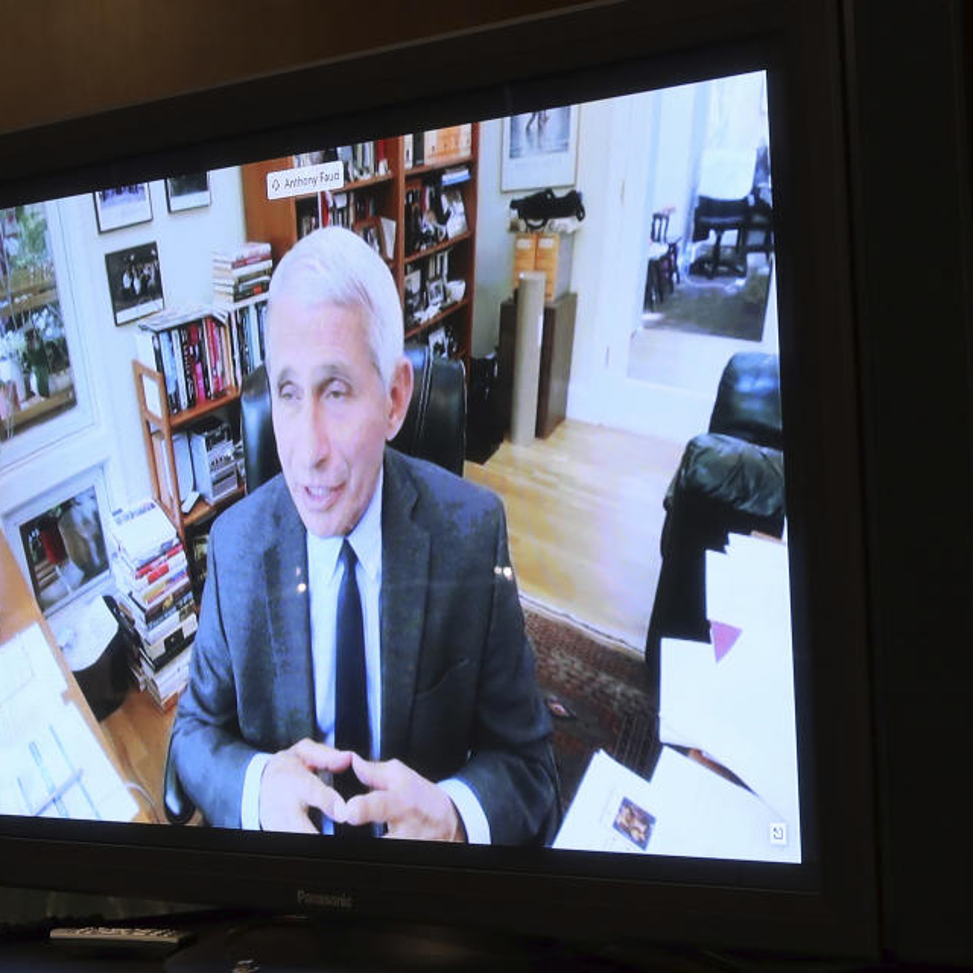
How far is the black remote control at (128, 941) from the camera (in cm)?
180.5
